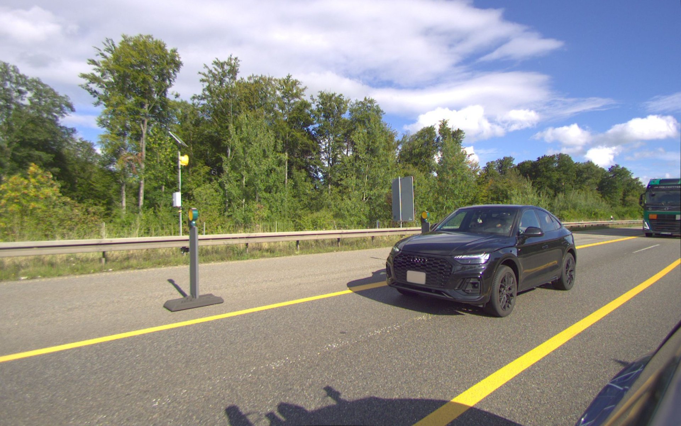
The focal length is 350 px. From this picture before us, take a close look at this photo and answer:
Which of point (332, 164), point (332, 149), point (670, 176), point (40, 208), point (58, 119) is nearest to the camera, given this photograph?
point (40, 208)

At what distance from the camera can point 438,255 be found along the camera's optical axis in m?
5.14

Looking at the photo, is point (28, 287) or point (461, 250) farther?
point (28, 287)

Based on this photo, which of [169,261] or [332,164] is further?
[332,164]

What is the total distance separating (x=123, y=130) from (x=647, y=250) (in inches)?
2300

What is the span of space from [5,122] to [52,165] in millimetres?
13017

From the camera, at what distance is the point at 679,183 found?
22.3m

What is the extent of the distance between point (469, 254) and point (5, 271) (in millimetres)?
9355

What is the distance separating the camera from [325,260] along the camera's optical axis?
1048 cm

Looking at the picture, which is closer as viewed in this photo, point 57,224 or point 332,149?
point 57,224

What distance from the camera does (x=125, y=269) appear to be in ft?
27.8

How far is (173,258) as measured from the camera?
32.1ft

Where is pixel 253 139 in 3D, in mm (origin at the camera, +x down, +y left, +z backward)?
(-5095, 6295, -26786)

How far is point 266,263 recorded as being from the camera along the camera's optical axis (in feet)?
31.8

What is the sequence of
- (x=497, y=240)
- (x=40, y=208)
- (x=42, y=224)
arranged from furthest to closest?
(x=40, y=208), (x=42, y=224), (x=497, y=240)

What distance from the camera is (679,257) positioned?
12.0 metres

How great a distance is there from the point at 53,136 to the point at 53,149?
934 cm

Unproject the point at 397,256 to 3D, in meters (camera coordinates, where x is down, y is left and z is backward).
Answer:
(0.75, -1.00, -5.76)

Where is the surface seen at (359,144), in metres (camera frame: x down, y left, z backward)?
(-5.48, -2.10, -31.05)

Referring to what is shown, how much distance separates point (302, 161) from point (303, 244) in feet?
206

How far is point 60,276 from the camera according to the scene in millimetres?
7826

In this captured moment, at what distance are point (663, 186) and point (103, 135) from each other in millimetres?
56514

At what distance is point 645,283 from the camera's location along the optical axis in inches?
295
